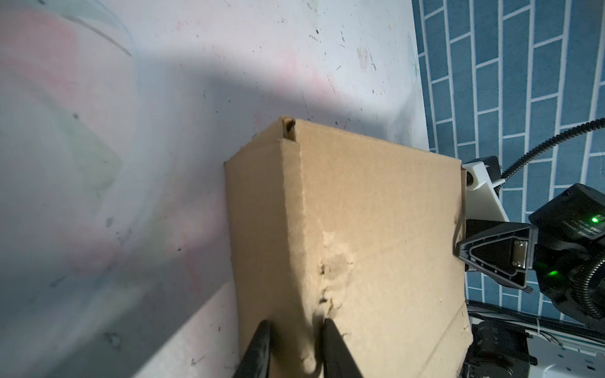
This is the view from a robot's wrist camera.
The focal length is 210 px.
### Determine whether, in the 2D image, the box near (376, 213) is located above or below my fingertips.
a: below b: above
b

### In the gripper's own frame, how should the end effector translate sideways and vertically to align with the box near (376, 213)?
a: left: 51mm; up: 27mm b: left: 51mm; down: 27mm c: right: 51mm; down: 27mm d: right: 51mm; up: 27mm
d

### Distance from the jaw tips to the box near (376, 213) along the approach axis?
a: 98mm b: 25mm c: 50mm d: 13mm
c

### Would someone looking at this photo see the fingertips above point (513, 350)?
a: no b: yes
b

